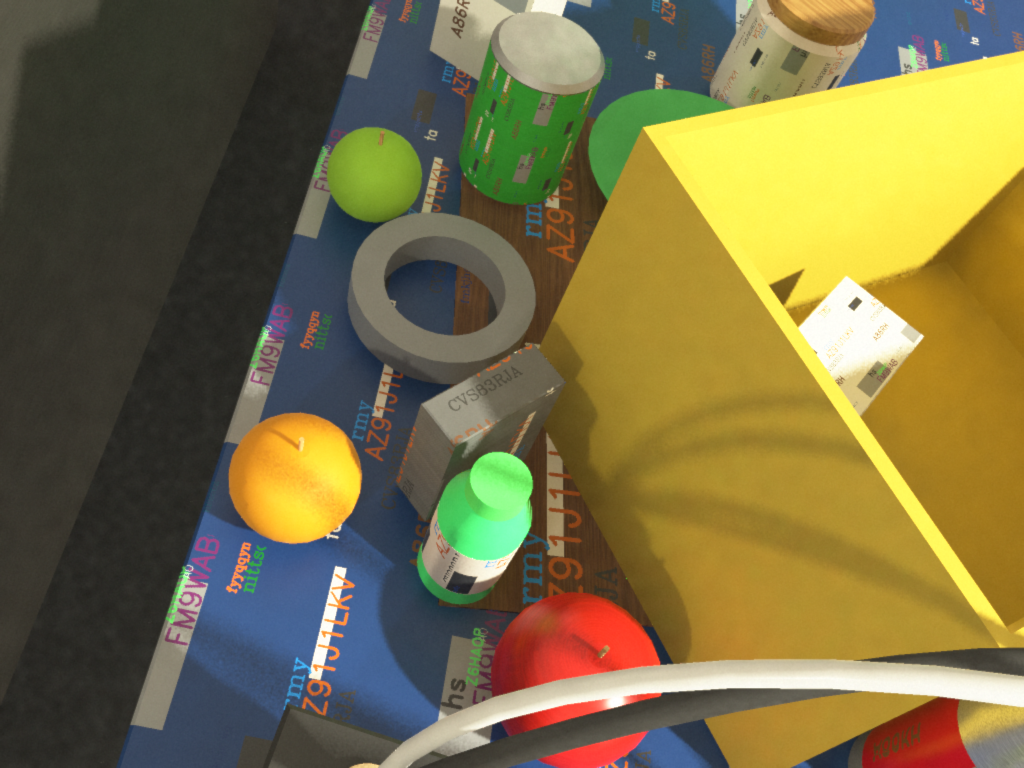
- Does the box @ (x=477, y=424) appear deeper in the image than the can @ (x=529, y=106)?
a: Yes b: No
- b
- Let me know the depth of the bottle @ (x=476, y=529).
a: 22.5 cm b: 49.1 cm
- b
- From this vantage point, how far off is the point at (x=891, y=180)?
a: 192.7 cm b: 108.9 cm c: 61.6 cm d: 34.8 cm
- c
- what's the real distance the can @ (x=529, y=106) to the bottle @ (x=476, y=529)
a: 136.5 cm b: 12.9 cm c: 62.2 cm d: 28.4 cm
- d
